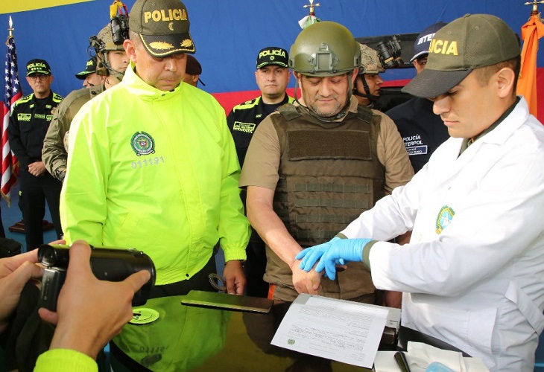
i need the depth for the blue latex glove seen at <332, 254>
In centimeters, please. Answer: 187.3 cm
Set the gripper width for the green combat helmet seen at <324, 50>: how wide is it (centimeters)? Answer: 22.1 cm
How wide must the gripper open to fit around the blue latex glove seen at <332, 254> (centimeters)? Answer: 9.2 cm
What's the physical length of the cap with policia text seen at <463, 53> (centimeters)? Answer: 28.5 cm
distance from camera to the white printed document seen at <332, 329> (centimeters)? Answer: 162.2 cm
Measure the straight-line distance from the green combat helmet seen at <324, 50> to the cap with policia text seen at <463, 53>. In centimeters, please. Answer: 67.1 cm
